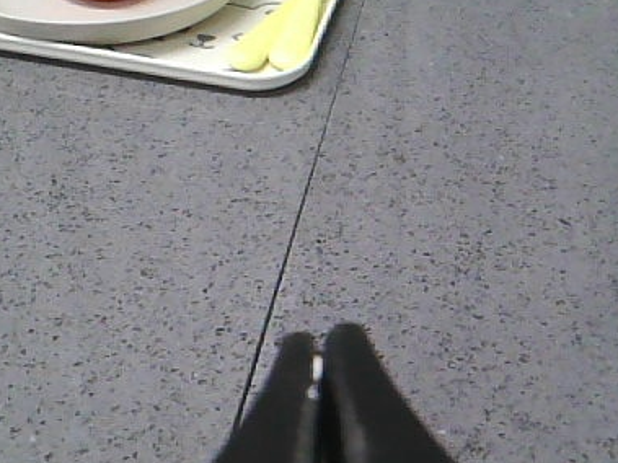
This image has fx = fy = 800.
* **the spot at pixel (160, 145) depth (from camera):** 40.7 cm
* **distance from the spot at pixel (463, 225) to the spot at pixel (326, 325):** 9.0 cm
* **distant one of the spot at pixel (131, 214), the spot at pixel (532, 8):** the spot at pixel (532, 8)
* **the spot at pixel (463, 225) distance to camera:** 37.3 cm
* **distance from the spot at pixel (160, 145) to the spot at pixel (204, 300):** 11.0 cm
* **measured depth of the spot at pixel (149, 403):** 29.5 cm
* **Euclidean the spot at pixel (532, 8)–the spot at pixel (131, 214):** 32.1 cm
